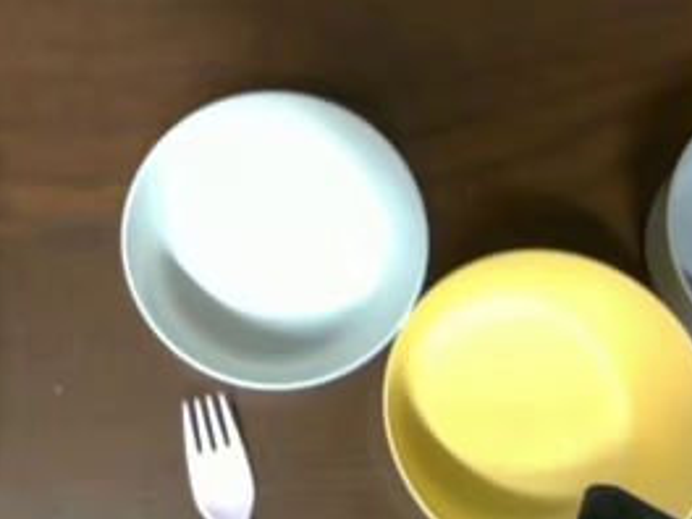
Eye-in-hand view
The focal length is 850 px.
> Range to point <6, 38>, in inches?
15.2 in
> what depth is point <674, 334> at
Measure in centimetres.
36.2 cm
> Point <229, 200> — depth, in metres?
0.382 m
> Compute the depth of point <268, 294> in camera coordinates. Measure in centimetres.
37.7 cm
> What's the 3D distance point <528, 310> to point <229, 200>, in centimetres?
13.6 cm
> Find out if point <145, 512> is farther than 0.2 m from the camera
yes
